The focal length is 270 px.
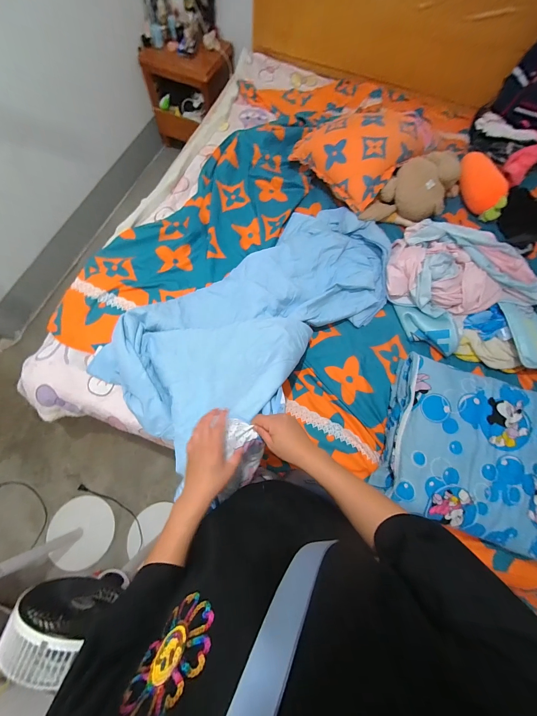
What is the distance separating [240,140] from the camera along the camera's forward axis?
126.0cm

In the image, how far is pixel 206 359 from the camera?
854 millimetres

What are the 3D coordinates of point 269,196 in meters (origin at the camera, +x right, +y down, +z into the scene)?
(0.003, -0.750, 1.242)

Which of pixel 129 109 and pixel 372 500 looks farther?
pixel 129 109

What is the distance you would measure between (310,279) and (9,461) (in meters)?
1.731

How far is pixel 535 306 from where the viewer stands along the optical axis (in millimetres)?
972

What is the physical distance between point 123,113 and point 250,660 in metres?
2.502

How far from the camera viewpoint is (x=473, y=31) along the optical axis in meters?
1.330

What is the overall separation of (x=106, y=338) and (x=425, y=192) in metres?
1.331

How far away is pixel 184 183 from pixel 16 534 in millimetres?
1761

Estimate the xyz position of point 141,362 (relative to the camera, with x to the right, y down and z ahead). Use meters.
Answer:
(-0.413, 0.015, 0.872)

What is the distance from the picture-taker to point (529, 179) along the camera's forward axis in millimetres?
1232

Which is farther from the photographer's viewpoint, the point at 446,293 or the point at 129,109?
the point at 129,109

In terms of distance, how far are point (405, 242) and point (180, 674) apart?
125.1cm

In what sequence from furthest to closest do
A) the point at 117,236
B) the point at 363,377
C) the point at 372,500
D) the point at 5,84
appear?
the point at 5,84
the point at 117,236
the point at 363,377
the point at 372,500

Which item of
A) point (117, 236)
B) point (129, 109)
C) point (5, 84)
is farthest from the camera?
point (129, 109)

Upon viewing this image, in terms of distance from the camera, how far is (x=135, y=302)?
1015 millimetres

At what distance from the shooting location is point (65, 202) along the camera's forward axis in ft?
5.169

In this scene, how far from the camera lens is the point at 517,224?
1.263 metres

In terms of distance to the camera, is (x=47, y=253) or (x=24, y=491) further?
(x=47, y=253)

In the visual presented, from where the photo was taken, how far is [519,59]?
47.83 inches

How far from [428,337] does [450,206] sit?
0.805m

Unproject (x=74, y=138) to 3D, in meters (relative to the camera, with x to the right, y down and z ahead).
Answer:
(-1.098, -1.247, 1.516)
